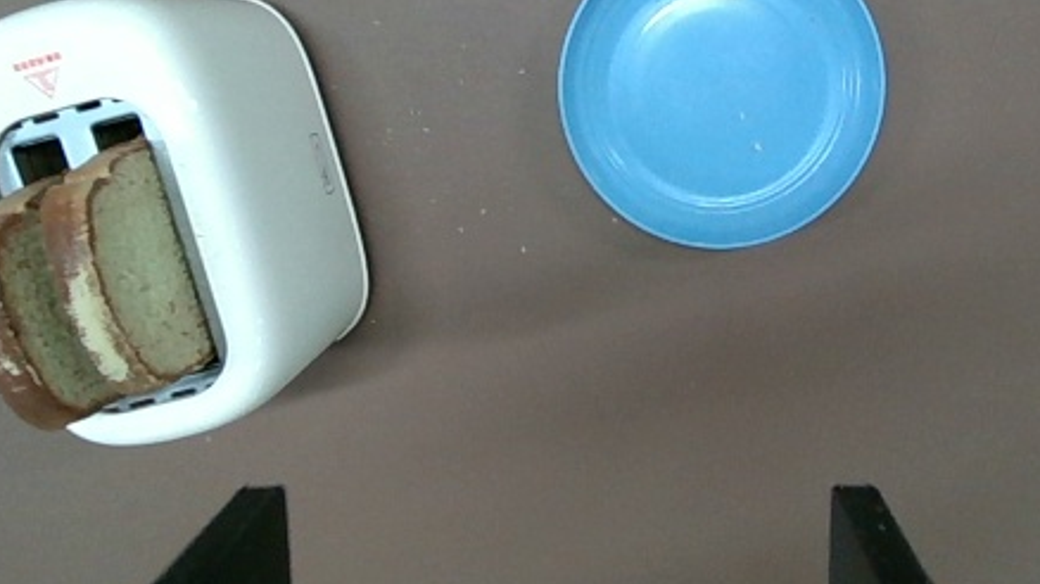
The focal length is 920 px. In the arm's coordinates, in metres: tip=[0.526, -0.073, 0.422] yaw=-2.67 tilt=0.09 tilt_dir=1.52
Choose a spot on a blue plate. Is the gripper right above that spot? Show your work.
Blue plate: pixel (720, 62)
Where the gripper would land: (633, 146)
Error right in the picture ≈ 0.055 m
Error up in the picture ≈ 0.051 m
Picture right, in the arm's axes = (cos(yaw), sin(yaw)) = (cos(-2.67), sin(-2.67)) = (-0.891, -0.454)
Picture up, in the arm's axes = (-sin(yaw), cos(yaw)) = (0.454, -0.891)
Move = error right × picture right + error up × picture up = 0.055 × (-0.891, -0.454) + 0.051 × (0.454, -0.891) = (-0.026, -0.070) m
Goal = tip + move = (0.526, -0.073) + (-0.026, -0.070) = (0.500, -0.143) m
Length of the move = √((-0.026)² + (-0.070)²) = 0.075 m
Lined up (within 0.02 m)? 0.075 ≥ 0.02, so no
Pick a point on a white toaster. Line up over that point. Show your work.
White toaster: pixel (203, 74)
Where the gripper would land: (633, 146)
Error right in the picture ≈ -0.204 m
Error up in the picture ≈ 0.060 m
Picture right, in the arm's axes = (cos(yaw), sin(yaw)) = (cos(-2.67), sin(-2.67)) = (-0.891, -0.454)
Picture up, in the arm's axes = (-sin(yaw), cos(yaw)) = (0.454, -0.891)
Move = error right × picture right + error up × picture up = -0.204 × (-0.891, -0.454) + 0.060 × (0.454, -0.891) = (0.209, 0.039) m
Goal = tip + move = (0.526, -0.073) + (0.209, 0.039) = (0.735, -0.034) m
Length of the move = √(0.209² + 0.039²) = 0.213 m
Lined up to begin with (within 0.02 m)? 0.213 ≥ 0.02, so no
